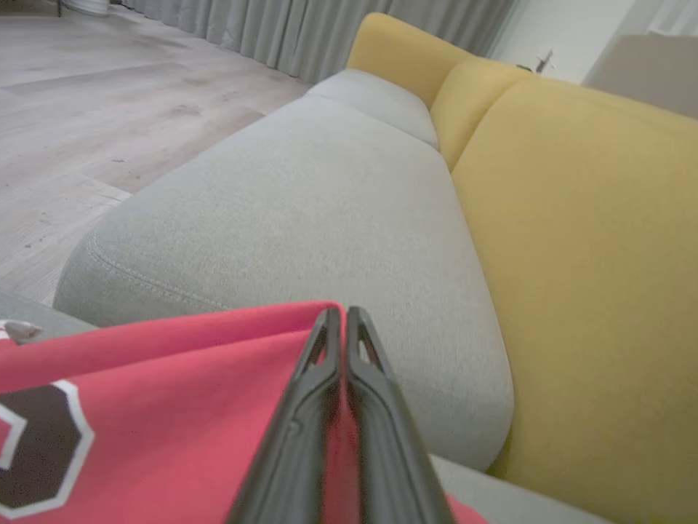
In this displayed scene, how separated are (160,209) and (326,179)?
0.29m

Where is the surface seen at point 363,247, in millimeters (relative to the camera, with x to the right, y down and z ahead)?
(19, -20, 506)

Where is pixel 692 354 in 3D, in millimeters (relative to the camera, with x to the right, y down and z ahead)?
(306, 82, 312)

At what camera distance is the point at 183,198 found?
45.7 cm

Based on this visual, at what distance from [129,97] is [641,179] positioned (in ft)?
6.03

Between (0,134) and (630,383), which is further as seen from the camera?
(0,134)

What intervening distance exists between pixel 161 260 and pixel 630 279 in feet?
1.67

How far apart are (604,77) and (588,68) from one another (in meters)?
0.11

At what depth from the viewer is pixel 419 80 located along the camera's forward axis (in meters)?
2.31

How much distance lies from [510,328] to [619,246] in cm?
18.6

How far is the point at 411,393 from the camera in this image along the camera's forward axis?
0.39m

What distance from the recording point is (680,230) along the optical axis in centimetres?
37.3

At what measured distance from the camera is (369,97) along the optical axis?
5.150 ft

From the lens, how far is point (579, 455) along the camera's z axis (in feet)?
1.23

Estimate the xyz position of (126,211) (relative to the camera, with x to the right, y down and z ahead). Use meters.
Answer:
(-0.259, -0.059, 0.414)

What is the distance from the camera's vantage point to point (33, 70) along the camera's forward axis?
1.44 metres

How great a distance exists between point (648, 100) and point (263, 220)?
111.6 centimetres

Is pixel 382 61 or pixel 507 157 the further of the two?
pixel 382 61

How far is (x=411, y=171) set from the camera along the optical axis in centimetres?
90.4

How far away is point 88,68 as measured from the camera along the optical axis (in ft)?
5.48

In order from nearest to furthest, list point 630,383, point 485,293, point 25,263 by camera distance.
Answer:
1. point 630,383
2. point 485,293
3. point 25,263

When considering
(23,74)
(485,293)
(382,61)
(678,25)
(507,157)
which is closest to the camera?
(485,293)

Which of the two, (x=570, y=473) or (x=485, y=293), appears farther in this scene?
(x=485, y=293)
